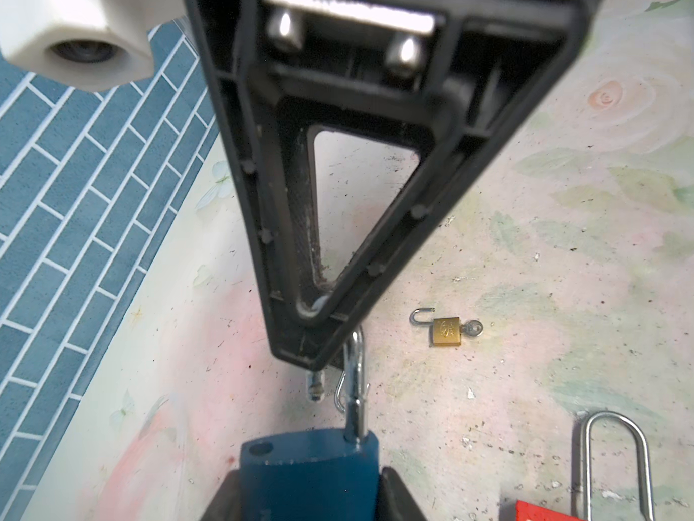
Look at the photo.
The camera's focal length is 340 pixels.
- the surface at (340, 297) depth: 8.0 cm
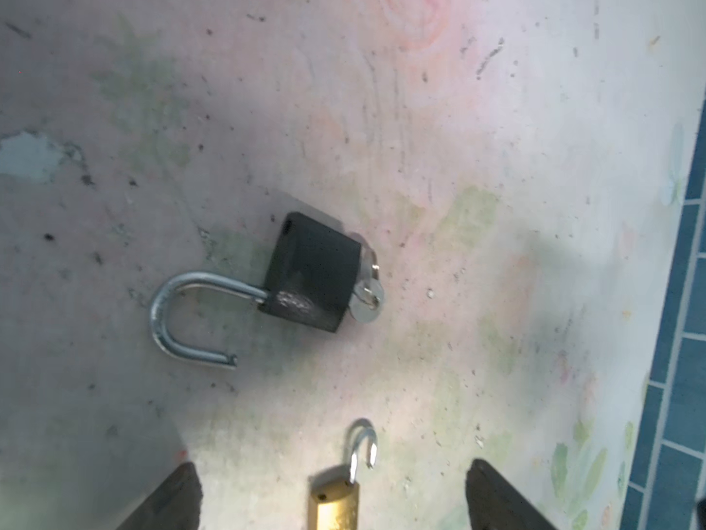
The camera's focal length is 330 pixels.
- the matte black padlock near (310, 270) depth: 10.5 cm
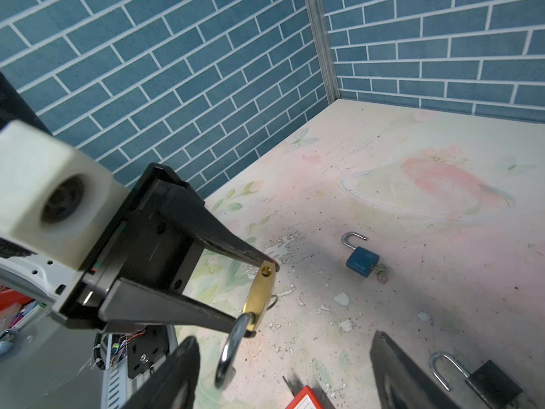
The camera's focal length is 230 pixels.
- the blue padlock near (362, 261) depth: 33.6 cm
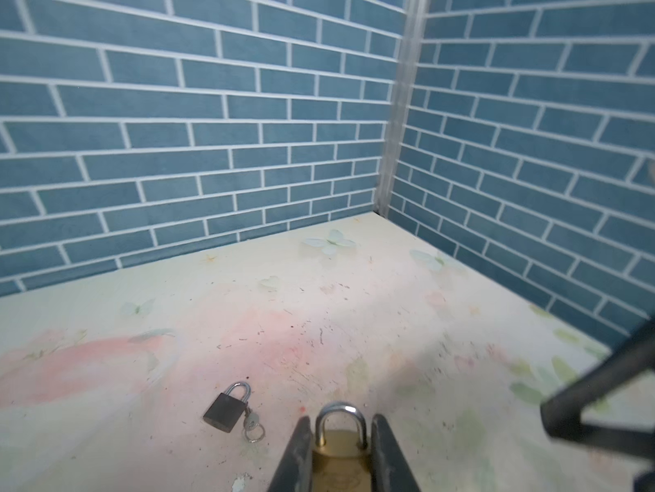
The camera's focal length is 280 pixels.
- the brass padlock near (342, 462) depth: 6.8 cm
